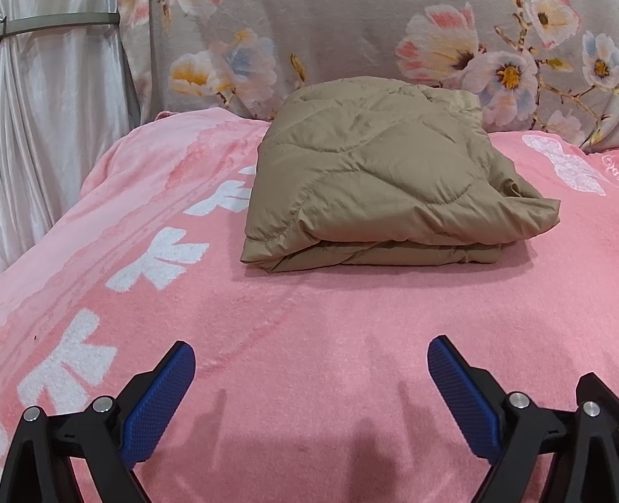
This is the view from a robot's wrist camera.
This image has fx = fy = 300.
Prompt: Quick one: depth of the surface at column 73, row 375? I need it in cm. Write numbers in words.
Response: Fifteen centimetres.

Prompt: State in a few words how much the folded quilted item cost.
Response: Can't tell from the photo

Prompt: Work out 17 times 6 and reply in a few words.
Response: 102

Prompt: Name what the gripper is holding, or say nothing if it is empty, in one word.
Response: Nothing

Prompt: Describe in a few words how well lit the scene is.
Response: Fairly bright, with soft shadows

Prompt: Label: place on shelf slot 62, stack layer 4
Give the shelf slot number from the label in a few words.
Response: Slot 62

